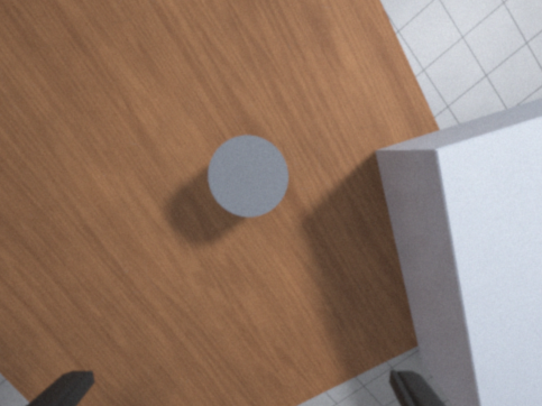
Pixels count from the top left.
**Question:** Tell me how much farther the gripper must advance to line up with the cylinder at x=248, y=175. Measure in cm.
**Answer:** Approx. 10.9 centimeters

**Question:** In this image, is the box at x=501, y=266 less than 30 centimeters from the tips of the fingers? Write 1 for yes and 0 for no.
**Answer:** 1

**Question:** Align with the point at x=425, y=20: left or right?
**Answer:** Right

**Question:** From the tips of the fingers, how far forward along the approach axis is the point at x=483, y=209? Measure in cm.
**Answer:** Approx. 7.5 centimeters

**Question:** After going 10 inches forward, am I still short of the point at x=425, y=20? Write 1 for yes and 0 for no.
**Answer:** 0

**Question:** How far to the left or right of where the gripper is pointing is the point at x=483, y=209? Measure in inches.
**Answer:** Right 4.2 inches

